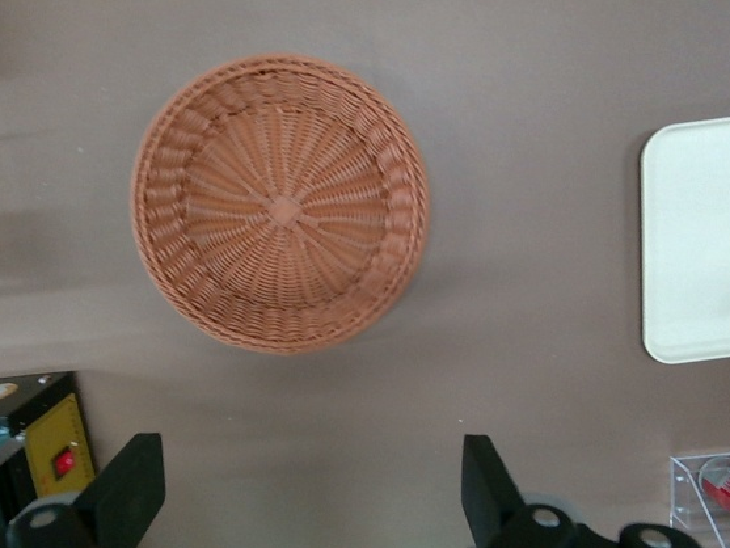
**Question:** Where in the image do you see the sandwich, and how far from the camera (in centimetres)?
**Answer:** not found

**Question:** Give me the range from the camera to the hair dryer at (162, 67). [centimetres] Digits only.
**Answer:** not visible

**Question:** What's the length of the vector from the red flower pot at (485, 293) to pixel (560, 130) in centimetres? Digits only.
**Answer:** not found

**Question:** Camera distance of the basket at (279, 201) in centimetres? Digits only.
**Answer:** 53.9

